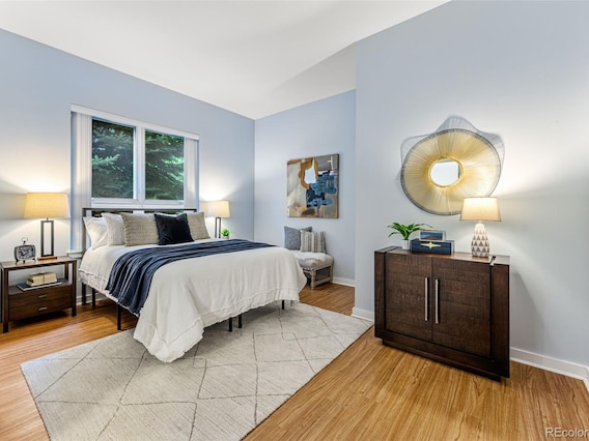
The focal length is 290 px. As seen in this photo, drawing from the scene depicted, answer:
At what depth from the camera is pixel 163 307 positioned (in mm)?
2101

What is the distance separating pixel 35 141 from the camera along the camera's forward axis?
3.10 meters

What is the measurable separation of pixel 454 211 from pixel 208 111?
166 inches

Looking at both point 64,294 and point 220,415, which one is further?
point 64,294

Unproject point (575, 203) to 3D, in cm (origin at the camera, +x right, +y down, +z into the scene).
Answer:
(202, -12, 217)

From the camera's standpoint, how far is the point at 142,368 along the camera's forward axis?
2.10 meters

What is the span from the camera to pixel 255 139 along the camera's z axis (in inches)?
231

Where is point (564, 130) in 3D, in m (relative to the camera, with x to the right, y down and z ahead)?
(1.99, -0.66, 2.22)

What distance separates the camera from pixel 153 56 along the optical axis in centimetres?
342

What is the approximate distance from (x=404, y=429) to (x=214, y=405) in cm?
111

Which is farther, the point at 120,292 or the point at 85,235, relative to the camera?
the point at 85,235

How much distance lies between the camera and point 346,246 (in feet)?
15.2

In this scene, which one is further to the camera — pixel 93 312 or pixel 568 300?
pixel 93 312

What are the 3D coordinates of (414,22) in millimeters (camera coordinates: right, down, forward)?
(1162, -1939, 2851)

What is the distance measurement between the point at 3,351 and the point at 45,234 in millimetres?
1379

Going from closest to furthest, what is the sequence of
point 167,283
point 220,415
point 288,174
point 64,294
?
point 220,415 → point 167,283 → point 64,294 → point 288,174

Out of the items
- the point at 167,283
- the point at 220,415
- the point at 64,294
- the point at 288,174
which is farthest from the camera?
the point at 288,174

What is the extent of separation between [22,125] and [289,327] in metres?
3.63

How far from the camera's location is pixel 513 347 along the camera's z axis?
7.88ft

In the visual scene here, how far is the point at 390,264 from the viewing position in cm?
252

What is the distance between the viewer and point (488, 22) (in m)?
2.48

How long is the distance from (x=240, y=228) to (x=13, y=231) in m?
3.29

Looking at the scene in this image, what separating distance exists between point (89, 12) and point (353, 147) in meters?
3.51
